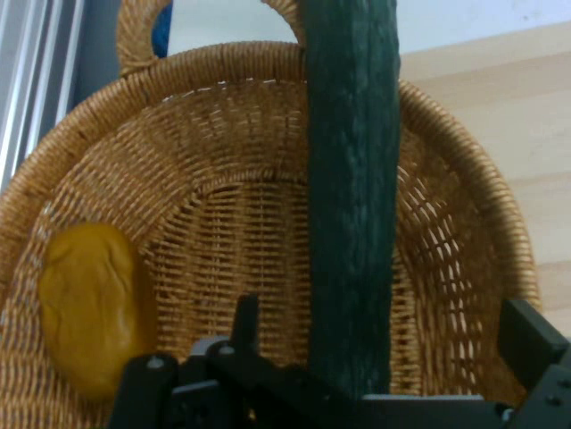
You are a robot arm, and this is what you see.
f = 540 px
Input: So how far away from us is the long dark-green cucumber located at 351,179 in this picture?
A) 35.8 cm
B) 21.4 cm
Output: B
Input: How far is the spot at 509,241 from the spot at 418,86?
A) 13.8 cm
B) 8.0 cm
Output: A
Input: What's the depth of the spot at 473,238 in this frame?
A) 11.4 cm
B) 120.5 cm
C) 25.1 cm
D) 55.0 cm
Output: C
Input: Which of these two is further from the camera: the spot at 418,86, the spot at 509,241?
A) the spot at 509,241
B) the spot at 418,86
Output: B
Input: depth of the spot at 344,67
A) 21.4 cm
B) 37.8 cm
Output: A
